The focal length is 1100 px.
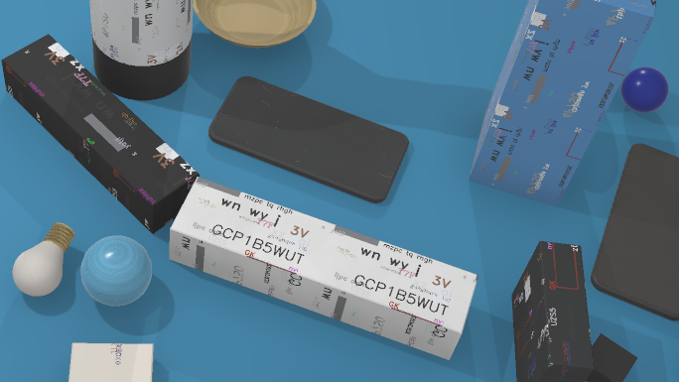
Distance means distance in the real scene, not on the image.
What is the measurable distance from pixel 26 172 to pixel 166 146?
10.7 centimetres

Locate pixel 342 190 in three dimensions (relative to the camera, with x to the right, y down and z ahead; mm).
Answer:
(3, -1, 820)

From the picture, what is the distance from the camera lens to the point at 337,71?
0.893 meters

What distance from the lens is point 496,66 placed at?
92.1 cm

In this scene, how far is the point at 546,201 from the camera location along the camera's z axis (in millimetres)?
841

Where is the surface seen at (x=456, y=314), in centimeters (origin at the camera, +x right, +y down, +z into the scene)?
(7.7, 8.1, 72.8)

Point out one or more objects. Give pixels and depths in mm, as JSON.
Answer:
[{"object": "box", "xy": [99, 131], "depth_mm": 779}, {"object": "bowl", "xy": [253, 2], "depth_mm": 921}, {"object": "ball", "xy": [644, 89], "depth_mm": 884}]

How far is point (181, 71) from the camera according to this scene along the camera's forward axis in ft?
2.778

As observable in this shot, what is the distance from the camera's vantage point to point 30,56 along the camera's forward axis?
0.811 m

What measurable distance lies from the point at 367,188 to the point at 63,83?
0.237 metres

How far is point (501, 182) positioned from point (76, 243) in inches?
12.53

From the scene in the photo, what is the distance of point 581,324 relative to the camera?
0.697 m

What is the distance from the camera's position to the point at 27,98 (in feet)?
2.660

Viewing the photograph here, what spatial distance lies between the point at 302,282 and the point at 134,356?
12.0 cm

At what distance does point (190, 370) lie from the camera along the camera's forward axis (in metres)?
0.721
